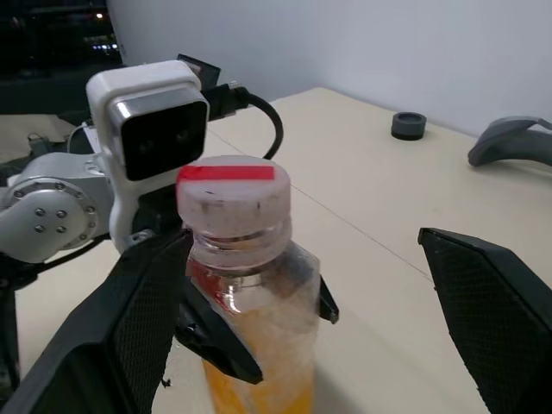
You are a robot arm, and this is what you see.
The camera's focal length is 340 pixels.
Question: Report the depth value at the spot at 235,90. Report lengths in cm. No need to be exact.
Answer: 18

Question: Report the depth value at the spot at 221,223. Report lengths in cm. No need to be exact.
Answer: 10

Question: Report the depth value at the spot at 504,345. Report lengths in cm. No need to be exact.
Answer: 7

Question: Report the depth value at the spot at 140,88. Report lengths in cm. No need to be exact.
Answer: 14

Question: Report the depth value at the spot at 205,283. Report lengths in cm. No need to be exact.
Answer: 12

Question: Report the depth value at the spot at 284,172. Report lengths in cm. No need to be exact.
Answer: 11

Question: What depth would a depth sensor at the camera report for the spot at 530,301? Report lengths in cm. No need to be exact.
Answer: 6

